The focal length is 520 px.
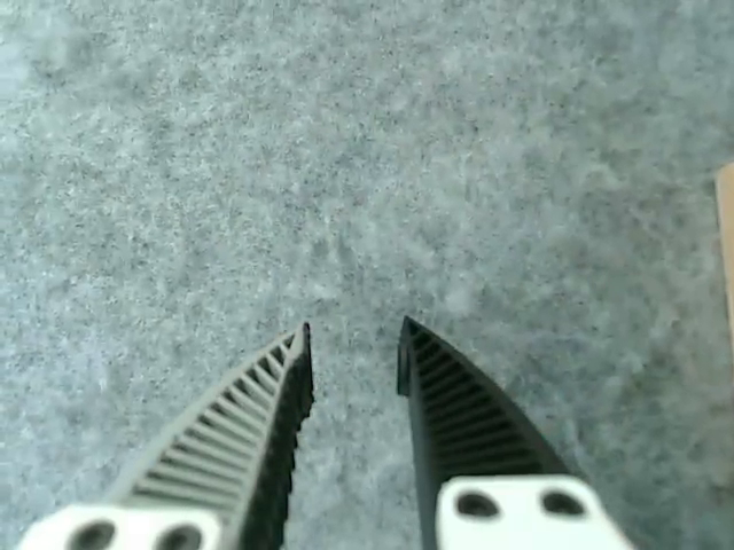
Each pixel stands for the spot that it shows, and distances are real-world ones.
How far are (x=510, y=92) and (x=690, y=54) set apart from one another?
0.194 ft

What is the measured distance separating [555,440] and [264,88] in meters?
0.153

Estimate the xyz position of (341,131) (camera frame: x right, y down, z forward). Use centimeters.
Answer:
(-0.8, -5.1, 18.1)

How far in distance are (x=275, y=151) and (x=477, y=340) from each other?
95mm

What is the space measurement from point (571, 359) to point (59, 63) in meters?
0.215

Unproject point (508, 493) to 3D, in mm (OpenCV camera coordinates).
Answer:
(21, 32, 76)

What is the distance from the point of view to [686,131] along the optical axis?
0.545ft

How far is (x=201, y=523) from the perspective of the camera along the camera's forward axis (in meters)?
0.070

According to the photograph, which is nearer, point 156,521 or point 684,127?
point 156,521

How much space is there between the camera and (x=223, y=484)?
81mm

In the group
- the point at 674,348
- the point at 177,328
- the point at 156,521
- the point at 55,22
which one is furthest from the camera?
the point at 55,22

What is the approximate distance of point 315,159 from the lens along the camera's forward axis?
18.0 cm

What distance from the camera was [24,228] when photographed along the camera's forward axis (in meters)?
0.190

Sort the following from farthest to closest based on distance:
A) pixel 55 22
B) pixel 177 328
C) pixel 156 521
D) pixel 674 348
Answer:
pixel 55 22 → pixel 177 328 → pixel 674 348 → pixel 156 521

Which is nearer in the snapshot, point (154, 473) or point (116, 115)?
point (154, 473)

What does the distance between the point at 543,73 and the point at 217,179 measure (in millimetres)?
118

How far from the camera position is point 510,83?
177 millimetres

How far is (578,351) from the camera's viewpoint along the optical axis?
159 mm

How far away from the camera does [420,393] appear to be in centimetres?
10.6

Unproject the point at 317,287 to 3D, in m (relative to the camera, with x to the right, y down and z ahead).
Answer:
(-0.016, 0.004, 0.172)

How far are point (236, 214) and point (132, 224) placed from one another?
0.126 feet

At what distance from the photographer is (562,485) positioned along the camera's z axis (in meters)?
0.077
